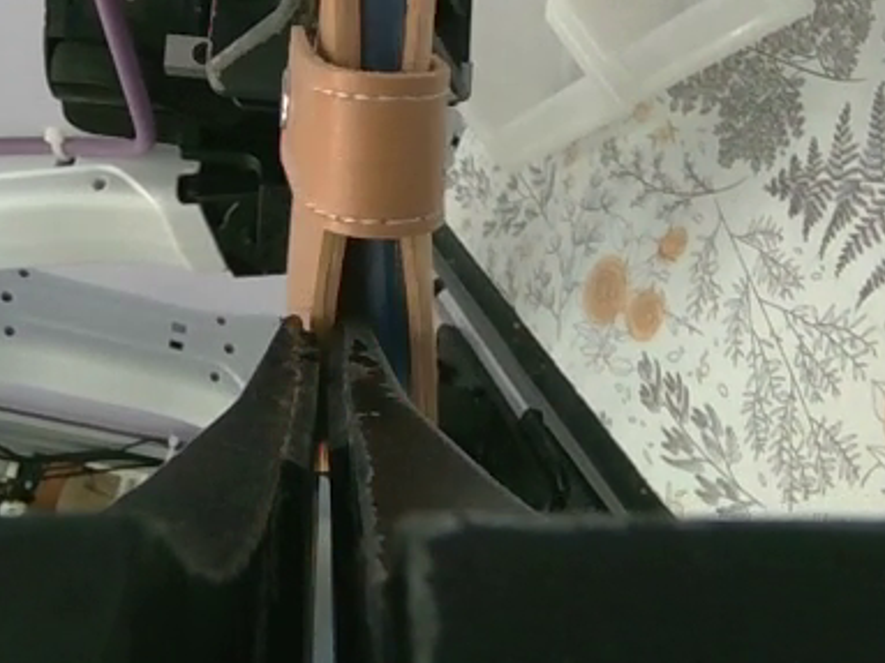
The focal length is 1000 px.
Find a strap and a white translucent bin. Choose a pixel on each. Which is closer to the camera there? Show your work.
Strap: at (368, 116), depth ≈ 12.7 cm
White translucent bin: at (620, 1), depth ≈ 52.8 cm
Depths: 12.7 < 52.8
Closer to the camera: strap
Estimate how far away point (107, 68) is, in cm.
33.6
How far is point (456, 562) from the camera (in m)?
0.034
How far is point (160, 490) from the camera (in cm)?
8.2
